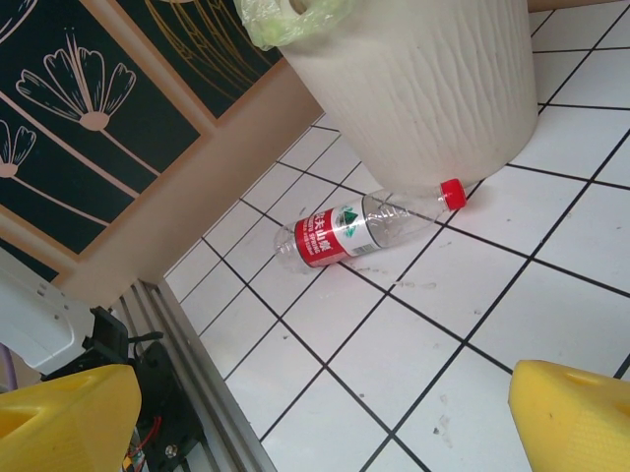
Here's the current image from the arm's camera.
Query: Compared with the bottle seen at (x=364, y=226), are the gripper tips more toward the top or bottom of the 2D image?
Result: bottom
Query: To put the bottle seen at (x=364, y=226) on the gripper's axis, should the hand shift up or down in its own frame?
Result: down
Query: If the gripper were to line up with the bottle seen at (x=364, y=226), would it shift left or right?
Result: right
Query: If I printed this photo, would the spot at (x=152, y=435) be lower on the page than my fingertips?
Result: yes
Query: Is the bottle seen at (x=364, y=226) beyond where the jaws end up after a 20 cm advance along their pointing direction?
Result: yes
